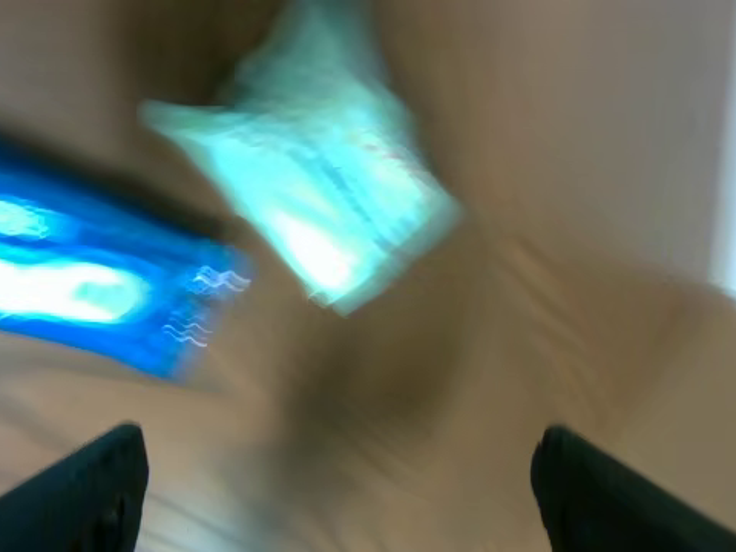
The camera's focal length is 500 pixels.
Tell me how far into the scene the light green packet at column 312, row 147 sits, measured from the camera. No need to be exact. In camera coordinates, the light green packet at column 312, row 147 has a depth of 186 millimetres.
